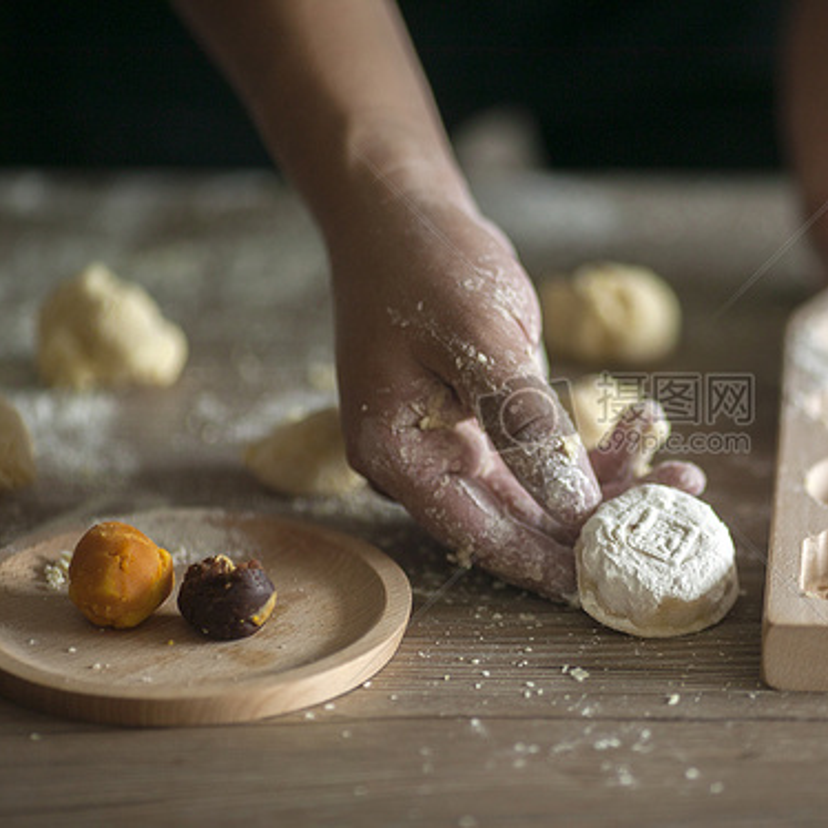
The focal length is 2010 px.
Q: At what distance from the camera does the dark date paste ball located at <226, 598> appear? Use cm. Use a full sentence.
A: The range from the camera to the dark date paste ball located at <226, 598> is 64.1 centimeters.
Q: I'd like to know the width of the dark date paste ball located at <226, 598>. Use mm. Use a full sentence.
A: The estimated width of the dark date paste ball located at <226, 598> is 30 millimeters.
